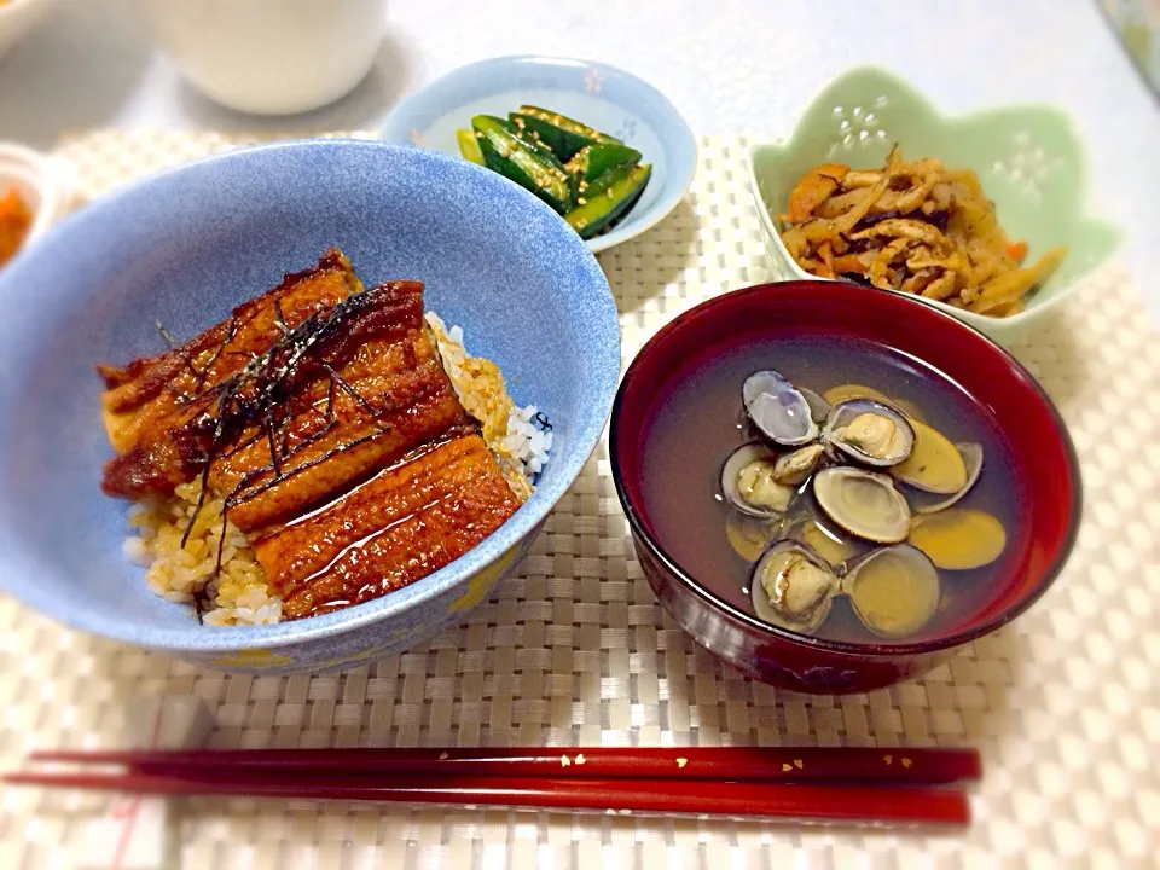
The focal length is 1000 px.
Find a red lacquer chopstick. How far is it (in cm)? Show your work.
Location: (573, 761)
Opposite edges: (36, 754), (979, 769)
Span in pixels = sqrt((979 - 36)^2 + (769 - 754)^2) = 943 px
Physical span ≈ 22.0 cm
Depth = focal length * physical span / span in pixels = 1000 * 22.0 / 943 = 23.3 cm
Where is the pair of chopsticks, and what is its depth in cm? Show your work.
Location: (562, 776)
Opposite edges: (4, 776), (975, 776)
Span in pixels = 975 - 4 = 971 px
Physical span ≈ 22.6 cm
Depth = focal length * physical span / span in pixels = 1000 * 22.6 / 971 = 23.3 cm
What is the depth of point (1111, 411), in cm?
30.4
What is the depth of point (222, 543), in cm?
25.3
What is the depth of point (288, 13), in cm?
34.4
